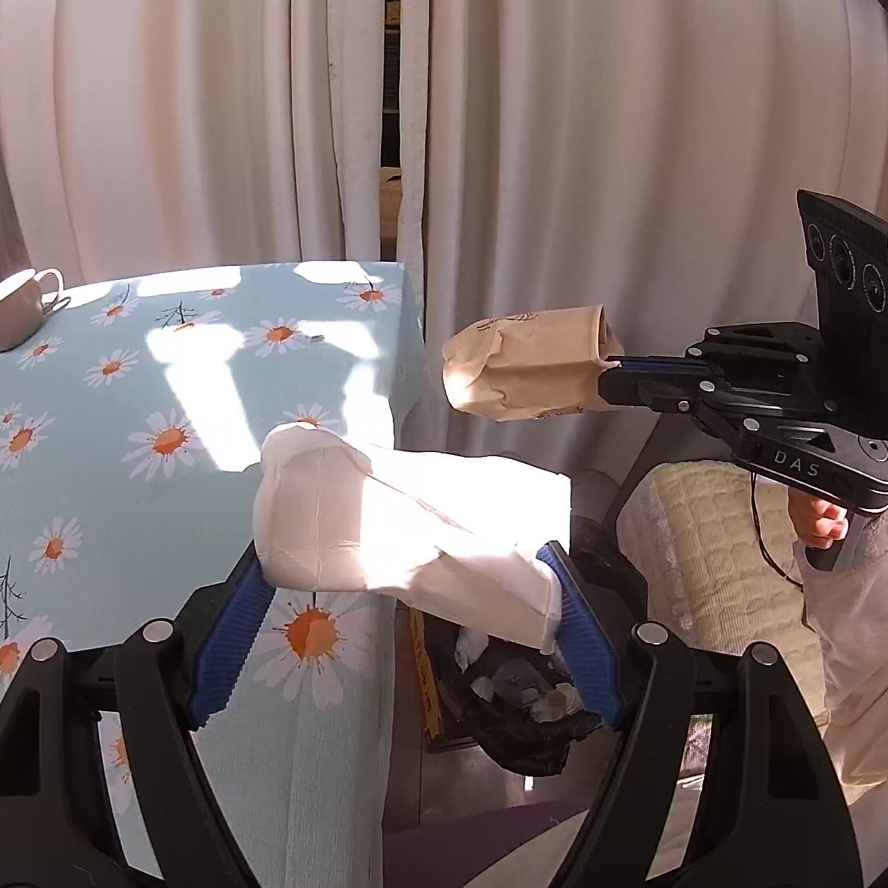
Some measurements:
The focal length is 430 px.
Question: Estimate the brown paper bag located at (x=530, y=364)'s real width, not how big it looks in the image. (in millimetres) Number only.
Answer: 50

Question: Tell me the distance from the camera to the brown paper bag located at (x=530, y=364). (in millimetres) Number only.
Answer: 182

